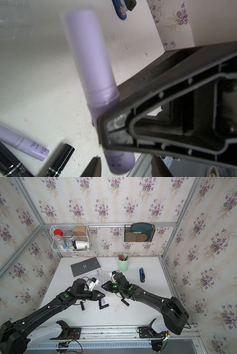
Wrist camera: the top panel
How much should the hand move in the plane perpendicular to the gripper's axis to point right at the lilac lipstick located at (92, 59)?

left by 0.6 in; up by 2.9 in

